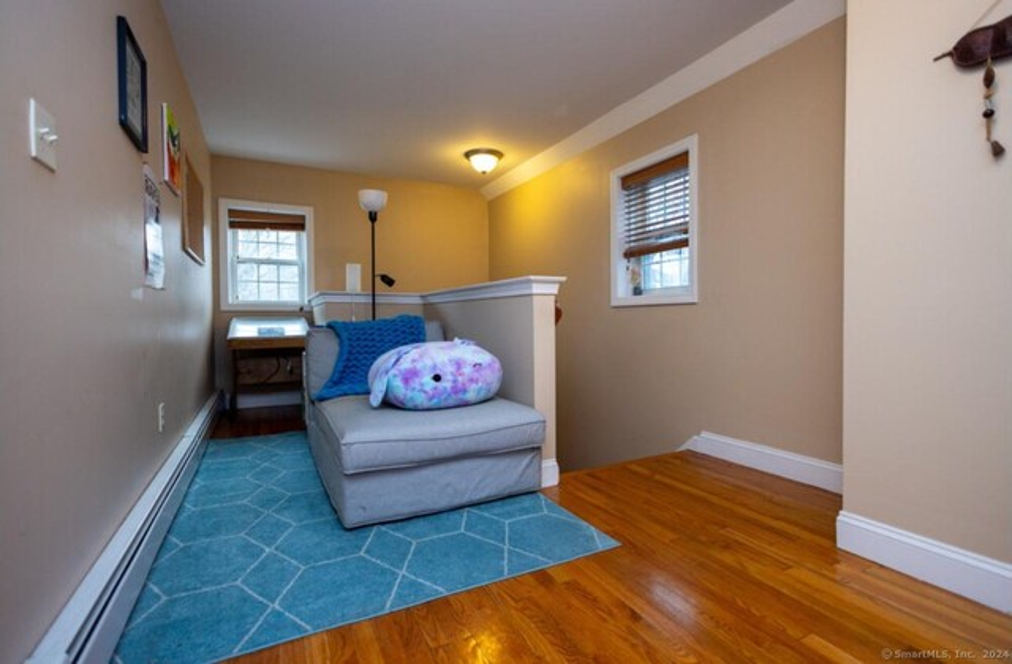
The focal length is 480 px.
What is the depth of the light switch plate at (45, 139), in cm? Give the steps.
Edge pixels: (30, 98), (53, 171)
Physical span ≈ 15.9 cm
Span in pixels = √((53 − 30)² + (171 − 98)²) = 77 px
Distance from the camera = focal length × physical span ÷ span in pixels = 480 × 15.9 ÷ 77 = 99.1 cm
